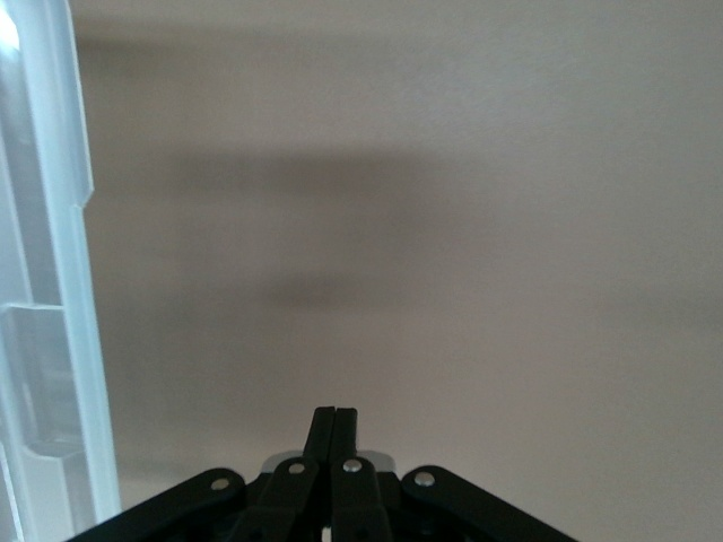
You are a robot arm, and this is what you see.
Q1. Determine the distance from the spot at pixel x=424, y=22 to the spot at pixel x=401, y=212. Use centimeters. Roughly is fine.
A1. Measured point to point, the spot at pixel x=424, y=22 and the spot at pixel x=401, y=212 are 13cm apart.

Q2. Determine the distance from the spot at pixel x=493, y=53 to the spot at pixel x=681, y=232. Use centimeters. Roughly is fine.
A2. Measured point to point, the spot at pixel x=493, y=53 and the spot at pixel x=681, y=232 are 19cm apart.

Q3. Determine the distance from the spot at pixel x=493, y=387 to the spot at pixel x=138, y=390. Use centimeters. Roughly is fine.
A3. Measured point to point, the spot at pixel x=493, y=387 and the spot at pixel x=138, y=390 are 33cm apart.

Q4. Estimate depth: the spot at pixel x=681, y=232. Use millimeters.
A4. Along the camera's viewing axis, the spot at pixel x=681, y=232 is 323mm out.

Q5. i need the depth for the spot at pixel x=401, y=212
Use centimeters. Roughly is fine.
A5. The spot at pixel x=401, y=212 is at a depth of 34cm.

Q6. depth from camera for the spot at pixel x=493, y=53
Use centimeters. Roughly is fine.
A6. Looking through the camera, the spot at pixel x=493, y=53 is about 30cm away.

